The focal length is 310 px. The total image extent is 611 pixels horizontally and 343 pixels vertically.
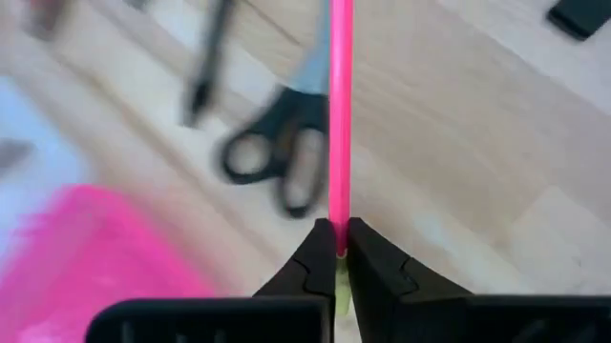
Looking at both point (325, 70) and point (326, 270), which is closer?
point (326, 270)

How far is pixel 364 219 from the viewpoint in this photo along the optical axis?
0.192 meters

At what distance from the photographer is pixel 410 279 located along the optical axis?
0.064 m

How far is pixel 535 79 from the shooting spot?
0.174 meters

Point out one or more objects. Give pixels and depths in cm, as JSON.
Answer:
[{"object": "pink pen", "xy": [340, 113], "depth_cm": 9.5}]

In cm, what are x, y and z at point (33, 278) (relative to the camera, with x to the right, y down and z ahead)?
(-21.3, 8.1, 23.8)

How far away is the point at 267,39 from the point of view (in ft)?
0.681

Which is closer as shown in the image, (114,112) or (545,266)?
(545,266)

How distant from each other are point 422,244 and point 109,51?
0.263 meters

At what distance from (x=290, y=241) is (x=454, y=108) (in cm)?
13.0

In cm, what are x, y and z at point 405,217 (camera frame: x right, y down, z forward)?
(5.9, 2.6, 18.7)

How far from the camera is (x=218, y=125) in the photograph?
213mm

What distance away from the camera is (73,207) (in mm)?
235

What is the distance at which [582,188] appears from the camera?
0.168 m

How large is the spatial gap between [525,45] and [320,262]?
0.186 meters

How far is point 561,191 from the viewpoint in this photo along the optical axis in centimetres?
17.0

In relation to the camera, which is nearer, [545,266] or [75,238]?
[545,266]

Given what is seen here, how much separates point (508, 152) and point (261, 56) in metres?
0.165
